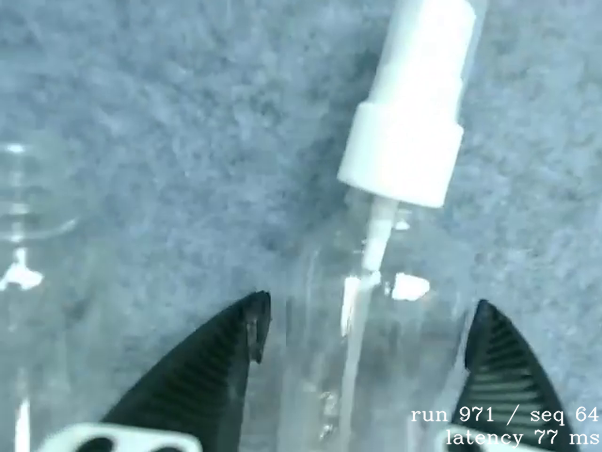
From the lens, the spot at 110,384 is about 13 cm away.
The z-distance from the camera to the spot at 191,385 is 9 cm.
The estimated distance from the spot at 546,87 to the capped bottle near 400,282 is 6 cm.
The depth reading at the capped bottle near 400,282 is 12 cm.
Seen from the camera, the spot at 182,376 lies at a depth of 9 cm.
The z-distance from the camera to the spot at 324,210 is 11 cm.
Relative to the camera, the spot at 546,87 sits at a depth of 11 cm.
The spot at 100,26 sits 10 cm from the camera.
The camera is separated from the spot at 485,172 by 11 cm.
